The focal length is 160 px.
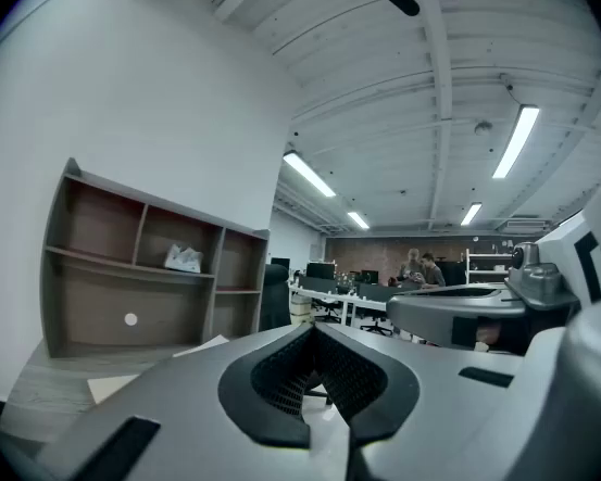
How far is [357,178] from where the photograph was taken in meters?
2.780

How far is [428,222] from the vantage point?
11.947ft

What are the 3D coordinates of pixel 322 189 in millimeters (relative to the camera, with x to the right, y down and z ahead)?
(344, -825, 2560)

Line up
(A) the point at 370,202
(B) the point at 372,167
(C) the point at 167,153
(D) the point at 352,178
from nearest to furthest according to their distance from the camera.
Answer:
1. (C) the point at 167,153
2. (B) the point at 372,167
3. (D) the point at 352,178
4. (A) the point at 370,202

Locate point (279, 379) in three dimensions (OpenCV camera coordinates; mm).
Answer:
(-11, 70, 67)

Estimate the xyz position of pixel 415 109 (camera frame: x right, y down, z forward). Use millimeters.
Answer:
(1203, -1417, 1235)

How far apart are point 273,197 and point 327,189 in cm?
168.1

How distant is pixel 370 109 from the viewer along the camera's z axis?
1.426 m

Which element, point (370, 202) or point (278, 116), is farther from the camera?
point (370, 202)

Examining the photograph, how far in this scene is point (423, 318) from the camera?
91mm

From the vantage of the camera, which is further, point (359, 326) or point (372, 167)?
point (359, 326)

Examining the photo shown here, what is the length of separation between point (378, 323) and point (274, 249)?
303.6 cm

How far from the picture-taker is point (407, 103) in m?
1.217

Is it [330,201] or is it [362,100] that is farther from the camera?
[330,201]

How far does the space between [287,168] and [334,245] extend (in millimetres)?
3032

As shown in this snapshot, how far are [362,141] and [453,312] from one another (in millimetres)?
2433

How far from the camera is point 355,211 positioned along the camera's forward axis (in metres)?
3.705

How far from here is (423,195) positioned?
2.778m

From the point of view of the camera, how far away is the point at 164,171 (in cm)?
55.4

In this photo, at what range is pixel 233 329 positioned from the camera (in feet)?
2.655

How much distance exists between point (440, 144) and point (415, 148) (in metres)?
0.401

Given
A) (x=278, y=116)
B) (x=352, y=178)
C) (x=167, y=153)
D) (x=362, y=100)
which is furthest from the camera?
(x=352, y=178)

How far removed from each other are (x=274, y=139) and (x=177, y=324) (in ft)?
4.058
